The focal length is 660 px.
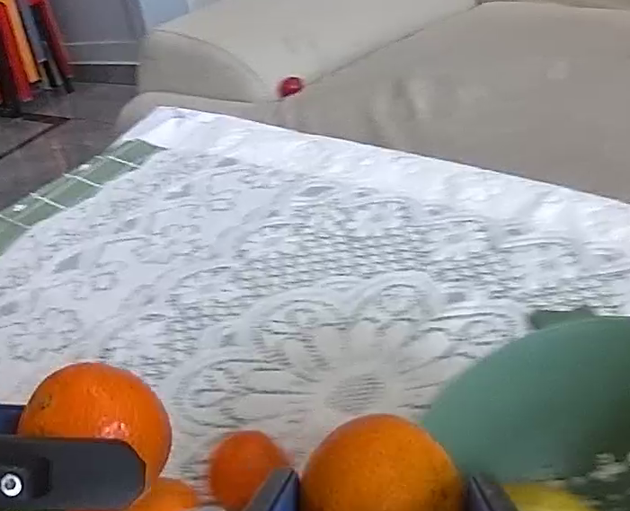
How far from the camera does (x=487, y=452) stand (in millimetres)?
291

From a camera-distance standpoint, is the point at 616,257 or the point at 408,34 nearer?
the point at 616,257

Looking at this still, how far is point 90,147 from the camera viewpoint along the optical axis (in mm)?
2168

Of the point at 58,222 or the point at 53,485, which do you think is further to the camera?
the point at 58,222

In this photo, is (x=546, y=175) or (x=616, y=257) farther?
(x=546, y=175)

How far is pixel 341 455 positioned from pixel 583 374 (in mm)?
201

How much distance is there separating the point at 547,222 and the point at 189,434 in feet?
1.049

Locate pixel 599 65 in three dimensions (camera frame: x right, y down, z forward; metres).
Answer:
(0.343, -0.243, 0.757)

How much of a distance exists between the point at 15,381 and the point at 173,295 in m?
0.141

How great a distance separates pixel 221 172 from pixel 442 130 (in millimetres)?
237

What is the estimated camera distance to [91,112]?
2.467 meters

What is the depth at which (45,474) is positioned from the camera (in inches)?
5.66

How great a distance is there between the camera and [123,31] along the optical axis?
8.274 feet

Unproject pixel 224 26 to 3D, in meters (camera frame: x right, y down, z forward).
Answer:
(-0.146, -0.359, 1.009)

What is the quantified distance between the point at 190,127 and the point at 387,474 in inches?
29.43

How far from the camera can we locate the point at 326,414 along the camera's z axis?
1.263ft

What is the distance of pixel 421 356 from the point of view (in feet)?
1.355

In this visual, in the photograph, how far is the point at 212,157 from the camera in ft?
2.415

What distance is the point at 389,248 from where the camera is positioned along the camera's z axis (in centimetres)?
52.1

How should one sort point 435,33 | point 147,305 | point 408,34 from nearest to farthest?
point 147,305, point 435,33, point 408,34

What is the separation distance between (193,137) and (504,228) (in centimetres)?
42.3

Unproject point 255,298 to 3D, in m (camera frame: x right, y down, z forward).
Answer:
(-0.044, 0.032, 0.499)

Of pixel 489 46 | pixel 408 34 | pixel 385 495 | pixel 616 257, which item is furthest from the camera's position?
pixel 408 34
